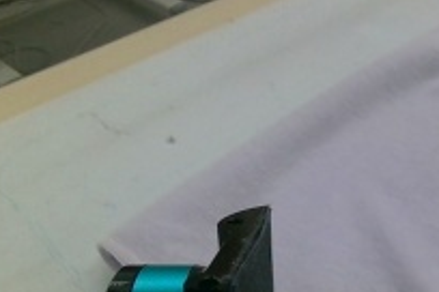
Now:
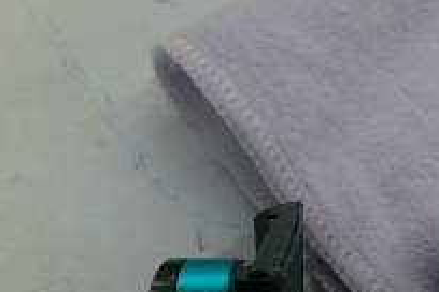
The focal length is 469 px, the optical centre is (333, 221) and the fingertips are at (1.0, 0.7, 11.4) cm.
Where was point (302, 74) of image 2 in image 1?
[180, 246]
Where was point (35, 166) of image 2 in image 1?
out of view
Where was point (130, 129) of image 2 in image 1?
[89, 287]
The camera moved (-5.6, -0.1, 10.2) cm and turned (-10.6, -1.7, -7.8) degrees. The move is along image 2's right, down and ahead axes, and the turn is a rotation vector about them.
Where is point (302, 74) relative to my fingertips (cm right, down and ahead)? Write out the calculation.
Same point in image 1: (180, 246)
Lens distortion: small
Without the rotation = (180, 246) rotated by (10.6, 1.7, 7.8) degrees = (198, 139)
Shift in x = 198 − 302 = -104 px
Pixels from centre = 198 − 333 = -135 px
Depth = (focal length × move right − pixels from centre × move ahead) ÷ shift = (469 × (-5.6) − (-135) × 10.2) ÷ (-104) = (-2626.4 − (-1377)) ÷ (-104) = -1249.4 ÷ (-104) = 12.0 cm
Right of the camera = (x − centre x) × depth ÷ focal length = (302 − 333) × 12.0 ÷ 469 = -0.8 cm
Down from the camera = (y − centre y) × depth ÷ focal length = (74 − 221) × 12.0 ÷ 469 = -3.8 cm
Offset = (right, down, depth) − fingertips = (-0.8, -3.8, 12.0) − (1.0, 0.7, 11.4) = (-1.8, -4.5, 0.6) cm
If I closed now, would that point be between the fingertips? no
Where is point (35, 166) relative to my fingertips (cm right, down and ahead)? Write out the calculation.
Same point in image 1: out of view, so can't triangulate
Depth by eye ≈ 11.9 cm
Right of the camera = (x − centre x) × depth ÷ focal length = (35 − 333) × 11.9 ÷ 469 = -7.6 cm
Down from the camera = (y − centre y) × depth ÷ focal length = (166 − 221) × 11.9 ÷ 469 = -1.4 cm
Offset = (right, down, depth) − fingertips = (-7.6, -1.4, 11.9) − (1.0, 0.7, 11.4) = (-8.6, -2.1, 0.5) cm
If I closed now, would that point be between the fingertips? no
